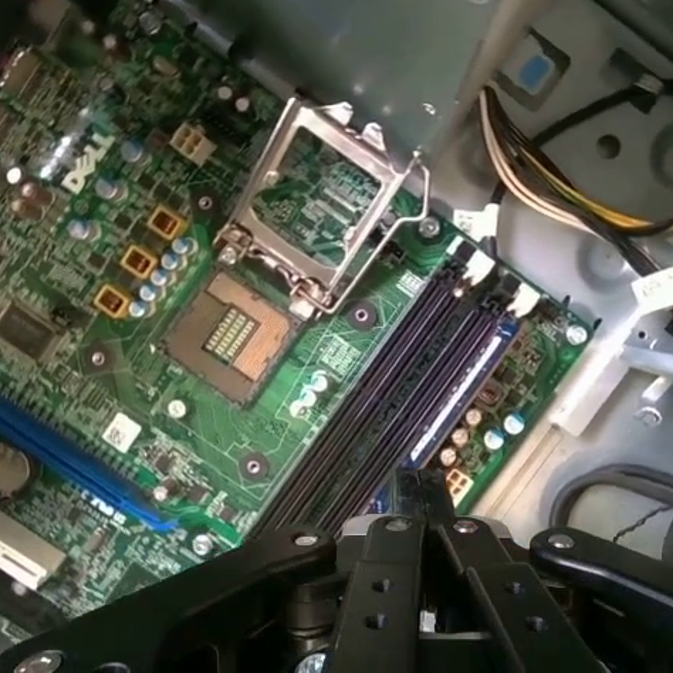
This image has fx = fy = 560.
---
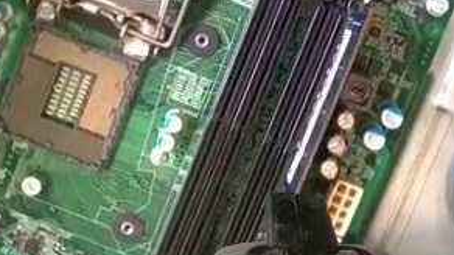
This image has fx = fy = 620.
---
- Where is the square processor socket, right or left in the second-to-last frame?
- Left.
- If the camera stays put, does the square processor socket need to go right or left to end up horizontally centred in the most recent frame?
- Right.
